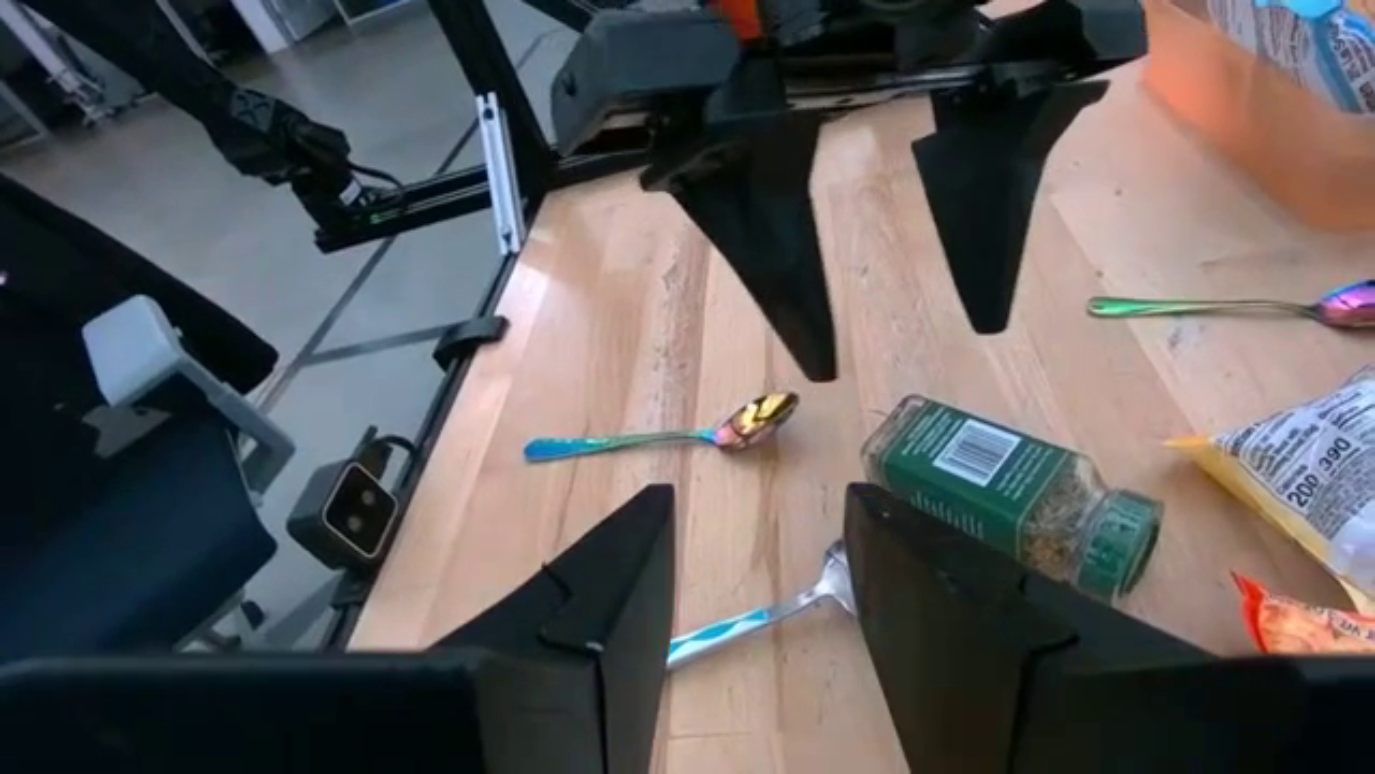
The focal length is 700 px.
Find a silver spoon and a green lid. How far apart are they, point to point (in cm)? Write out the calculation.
Silver spoon: pixel (703, 641), depth ≈ 29.0 cm
Green lid: pixel (1124, 534), depth ≈ 23.9 cm
Gap in the image plane ≈ 15.6 cm
Depth gap = 29.0 − 23.9 = 5.1 cm
Total distance = √(gap in the image plane² + depth gap²) = √(15.6² + 5.1²) = 16.4 cm
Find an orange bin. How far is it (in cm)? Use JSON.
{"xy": [1300, 142], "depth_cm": 35.0}
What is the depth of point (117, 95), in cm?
500.8
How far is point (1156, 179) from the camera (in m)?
0.43
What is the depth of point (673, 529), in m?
0.09
